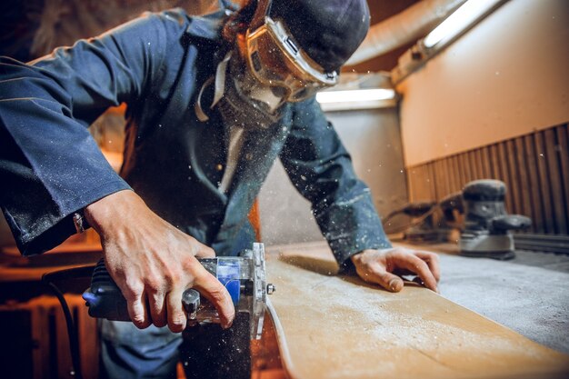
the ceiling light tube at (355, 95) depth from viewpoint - 96.1 inches.
